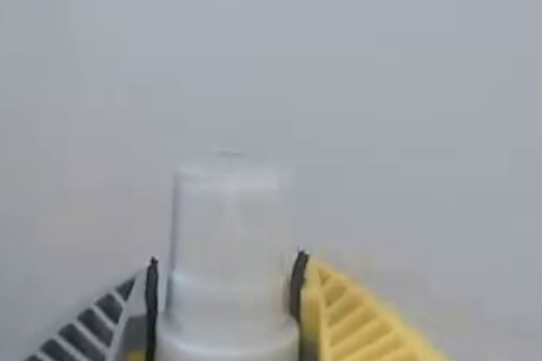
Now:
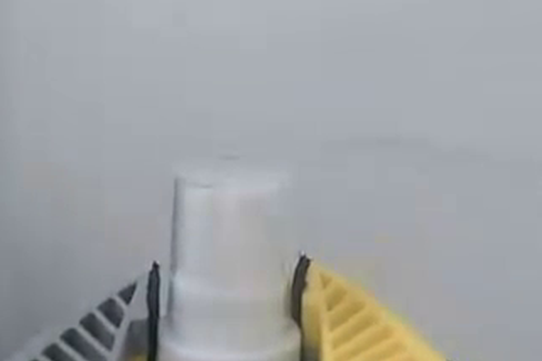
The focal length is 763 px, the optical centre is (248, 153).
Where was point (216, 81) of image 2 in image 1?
[159, 181]
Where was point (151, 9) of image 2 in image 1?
[103, 96]
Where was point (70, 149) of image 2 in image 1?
out of view
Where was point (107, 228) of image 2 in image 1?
[19, 311]
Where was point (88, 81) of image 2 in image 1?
[26, 156]
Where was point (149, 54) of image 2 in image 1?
[94, 141]
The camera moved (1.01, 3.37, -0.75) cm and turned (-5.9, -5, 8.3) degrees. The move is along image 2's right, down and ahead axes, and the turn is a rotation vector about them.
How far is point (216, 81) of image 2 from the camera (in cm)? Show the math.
Same point in image 1: (159, 181)
Lens distortion: small
Corrected for the turn = (159, 181) rotated by (5.9, 5, -8.3) degrees = (225, 110)
Disparity in y = 110 − 81 = 29 px
Pixels from centre = 110 − 153 = -43 px
Depth = (focal length × move down − pixels from centre × move ahead) / disparity = (763 × 3.37 − (-43) × (-0.75)) / 29 = (2571.31 − 32.25) / 29 = 2539.06 / 29 = 87.6 cm
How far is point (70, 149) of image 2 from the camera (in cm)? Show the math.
Same point in image 1: out of view, so can't triangulate
Estimated depth ≈ 111.9 cm
